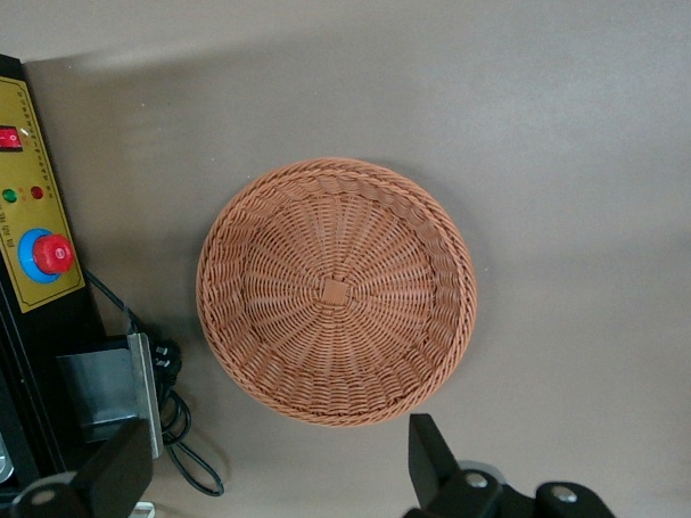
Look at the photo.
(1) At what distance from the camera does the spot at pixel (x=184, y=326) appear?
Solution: roughly 54.1 centimetres
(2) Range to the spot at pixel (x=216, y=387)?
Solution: roughly 55.7 centimetres
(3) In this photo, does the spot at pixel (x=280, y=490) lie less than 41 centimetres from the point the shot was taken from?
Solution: no
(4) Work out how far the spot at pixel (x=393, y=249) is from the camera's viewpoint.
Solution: roughly 47.7 centimetres
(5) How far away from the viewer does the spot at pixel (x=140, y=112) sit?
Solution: roughly 48.6 centimetres
